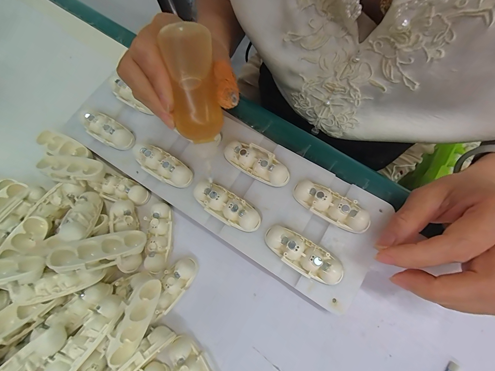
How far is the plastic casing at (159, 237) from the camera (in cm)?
21.6
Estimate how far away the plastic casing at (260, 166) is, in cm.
20.9
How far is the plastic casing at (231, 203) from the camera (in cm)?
20.2
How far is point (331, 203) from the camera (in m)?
0.19
